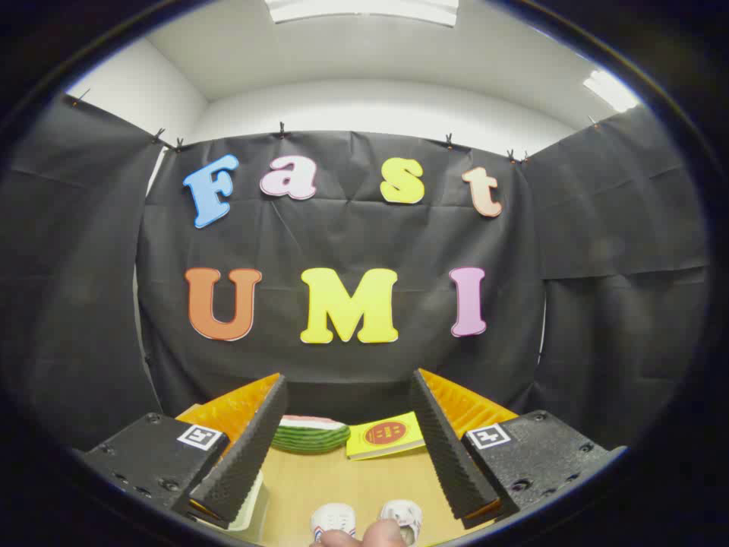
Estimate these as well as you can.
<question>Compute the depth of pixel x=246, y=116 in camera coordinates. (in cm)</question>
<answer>120.7 cm</answer>
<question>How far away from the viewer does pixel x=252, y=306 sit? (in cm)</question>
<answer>87.7 cm</answer>
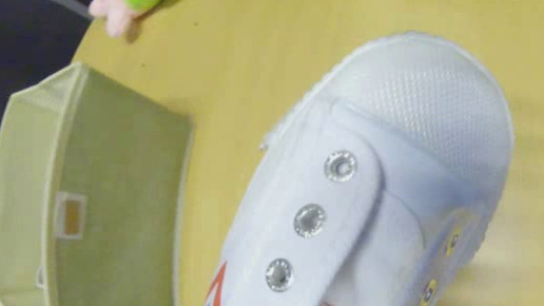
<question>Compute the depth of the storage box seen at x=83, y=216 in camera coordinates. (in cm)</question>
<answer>26.4 cm</answer>
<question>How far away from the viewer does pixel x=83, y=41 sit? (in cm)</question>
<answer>68.9 cm</answer>
